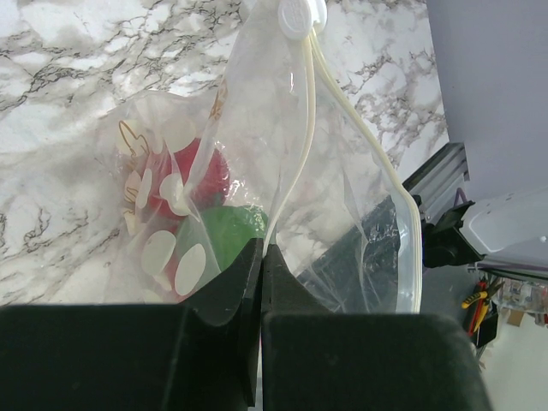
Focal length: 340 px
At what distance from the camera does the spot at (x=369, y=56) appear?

Depth: 51.2 cm.

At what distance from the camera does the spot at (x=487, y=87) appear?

Depth: 63.5 cm.

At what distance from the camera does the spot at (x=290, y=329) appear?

Depth: 3.2 cm.

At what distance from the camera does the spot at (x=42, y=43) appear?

Depth: 25.6 cm.

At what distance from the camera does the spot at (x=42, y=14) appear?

Depth: 25.5 cm.

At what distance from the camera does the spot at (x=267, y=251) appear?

Depth: 12.9 cm.

